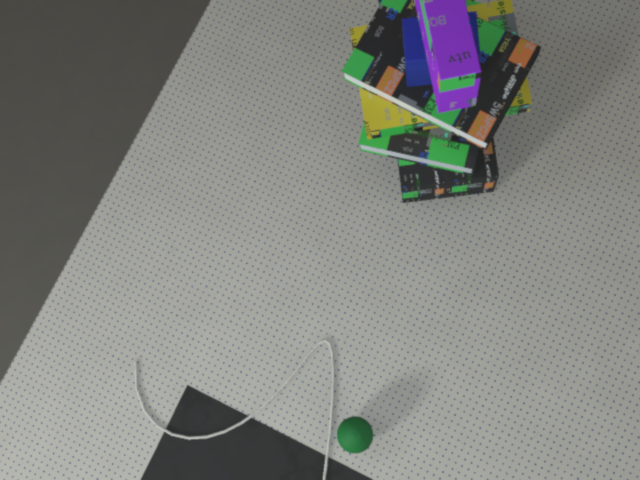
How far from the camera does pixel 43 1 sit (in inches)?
86.86

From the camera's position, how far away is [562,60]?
1.064 metres

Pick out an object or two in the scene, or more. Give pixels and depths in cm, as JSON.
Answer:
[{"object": "ball", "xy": [355, 434], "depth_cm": 97.0}]

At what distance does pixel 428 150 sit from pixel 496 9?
6.87 inches

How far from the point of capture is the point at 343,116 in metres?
1.085

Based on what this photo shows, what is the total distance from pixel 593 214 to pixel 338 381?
0.370 metres

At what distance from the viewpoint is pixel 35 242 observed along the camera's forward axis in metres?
2.089

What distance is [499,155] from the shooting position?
105.2 centimetres

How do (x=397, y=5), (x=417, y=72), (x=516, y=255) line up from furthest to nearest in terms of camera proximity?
1. (x=516, y=255)
2. (x=397, y=5)
3. (x=417, y=72)

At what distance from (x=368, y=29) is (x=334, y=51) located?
170 mm

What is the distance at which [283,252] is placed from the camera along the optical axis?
41.84 inches

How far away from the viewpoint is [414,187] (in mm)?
981

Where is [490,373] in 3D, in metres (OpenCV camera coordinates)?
(0.203, 0.159, 1.006)

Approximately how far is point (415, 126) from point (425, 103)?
0.037 m

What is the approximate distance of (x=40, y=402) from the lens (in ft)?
3.496

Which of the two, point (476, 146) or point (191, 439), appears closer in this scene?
point (476, 146)

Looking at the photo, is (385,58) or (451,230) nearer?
(385,58)

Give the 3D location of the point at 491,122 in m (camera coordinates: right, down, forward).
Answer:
(0.183, -0.125, 0.901)
